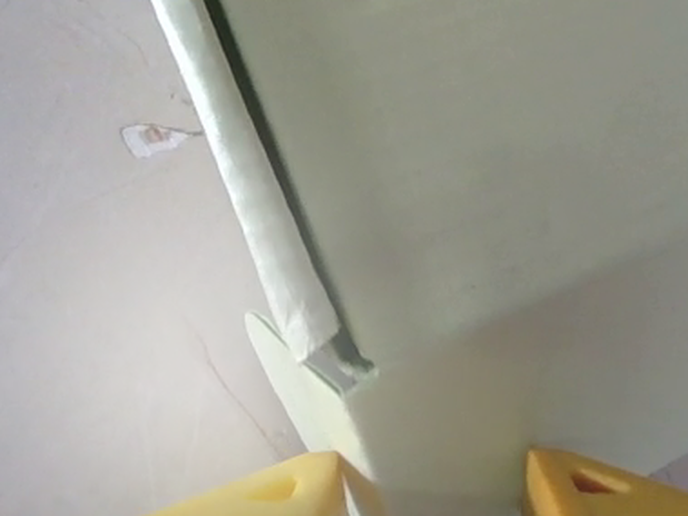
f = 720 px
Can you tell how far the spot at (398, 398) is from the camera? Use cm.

That's 7.6 centimeters.

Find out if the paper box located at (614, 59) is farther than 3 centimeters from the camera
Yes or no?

yes

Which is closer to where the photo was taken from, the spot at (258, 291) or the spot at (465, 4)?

The spot at (465, 4) is closest.

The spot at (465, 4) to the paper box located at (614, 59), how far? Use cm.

Just about 1.8 centimeters.

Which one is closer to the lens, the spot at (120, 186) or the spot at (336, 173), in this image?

Looks like the spot at (336, 173).

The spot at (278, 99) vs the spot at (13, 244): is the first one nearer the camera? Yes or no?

yes

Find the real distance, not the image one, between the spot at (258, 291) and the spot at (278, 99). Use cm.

approx 4.9 centimeters

